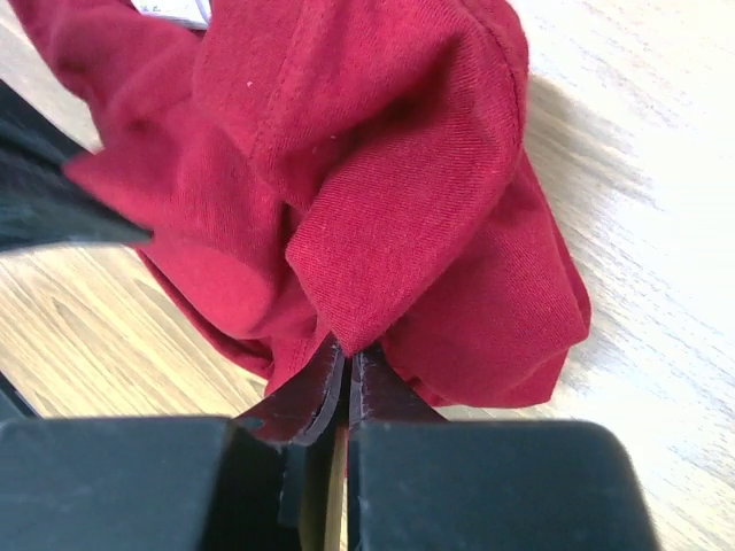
Q: Give the 3D distance separating point (350,138) and point (369,444). Don't use digits.
A: four inches
Q: I need to know: is point (350,138) nearer the camera than point (208,509) is?
A: no
Q: What is the distance between the camera and the red t-shirt at (391,172)? Don't use digits.
A: four inches
